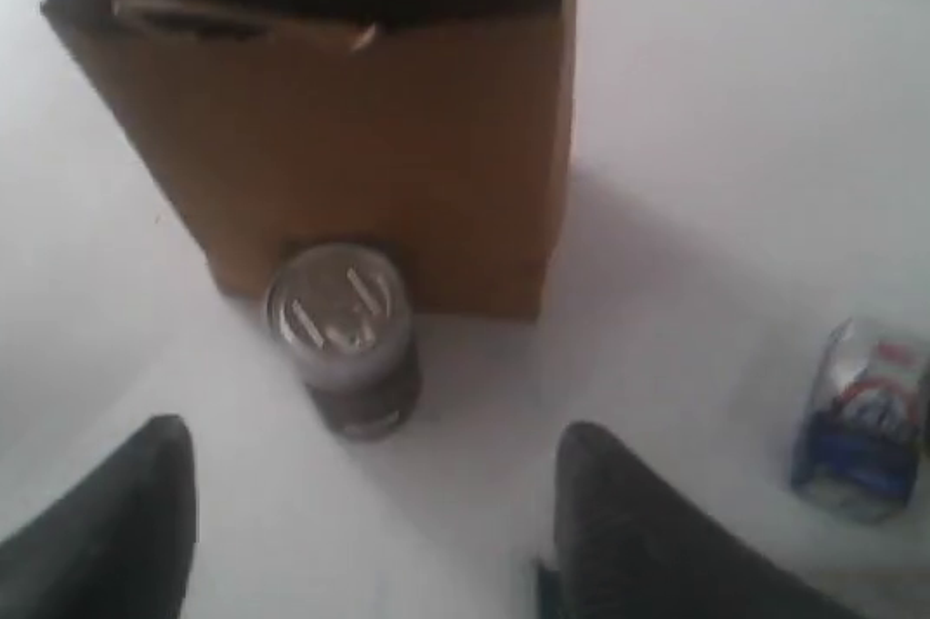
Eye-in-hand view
1. Tell me the sideways distance I'd have to cover to line up with the can.
left by 10 millimetres
2. What forward advance puts the fingertips level with the can?
A) 596 millimetres
B) 271 millimetres
B
